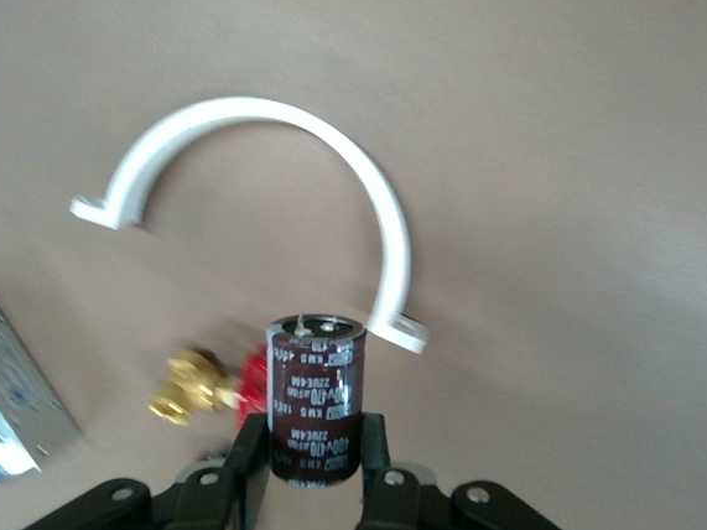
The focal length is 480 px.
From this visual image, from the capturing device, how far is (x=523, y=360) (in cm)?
26.0

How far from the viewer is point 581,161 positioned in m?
0.236

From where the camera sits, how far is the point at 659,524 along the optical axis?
268 mm

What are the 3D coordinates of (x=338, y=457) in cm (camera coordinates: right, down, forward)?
(-0.5, 5.8, 14.2)

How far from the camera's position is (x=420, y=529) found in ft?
0.337

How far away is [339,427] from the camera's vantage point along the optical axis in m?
0.141

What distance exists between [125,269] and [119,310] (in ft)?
0.088

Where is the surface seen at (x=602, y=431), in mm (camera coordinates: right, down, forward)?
(136, 91, 262)

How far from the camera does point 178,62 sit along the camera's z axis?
0.253 metres

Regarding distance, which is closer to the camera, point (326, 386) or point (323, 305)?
point (326, 386)

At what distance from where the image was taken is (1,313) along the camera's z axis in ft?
0.984

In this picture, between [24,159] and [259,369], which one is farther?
[24,159]

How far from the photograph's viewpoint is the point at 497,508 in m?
0.104

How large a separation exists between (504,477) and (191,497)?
22.0 centimetres

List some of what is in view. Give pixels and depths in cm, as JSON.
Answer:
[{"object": "white curved clamp", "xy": [282, 113], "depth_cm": 23.0}, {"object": "dark brown capacitor", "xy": [315, 401], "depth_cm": 13.8}, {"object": "red-and-gold connector", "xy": [209, 383], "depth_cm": 25.9}]

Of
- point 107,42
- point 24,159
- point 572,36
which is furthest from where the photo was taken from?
point 24,159

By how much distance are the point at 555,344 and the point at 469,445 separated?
0.247 feet

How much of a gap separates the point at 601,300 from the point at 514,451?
0.320 ft
